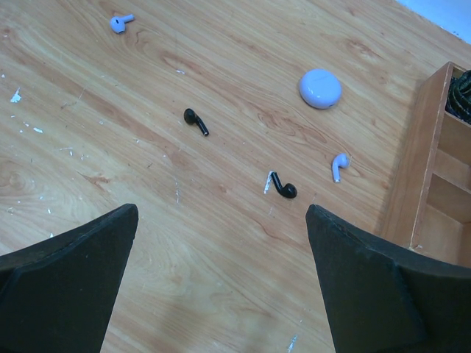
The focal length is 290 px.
Q1. Forward distance along the tool axis, fingertips to the black earbud at (x=190, y=117)? Give it in cm. A rough figure will do.
A1. about 15 cm

Q2. Is the pale earbud at (x=341, y=161) less than 40 cm away from the gripper tips or not?
A2. yes

Q3. Is the black earbud at (x=190, y=117) located at the right of the gripper, in this picture?
A3. no

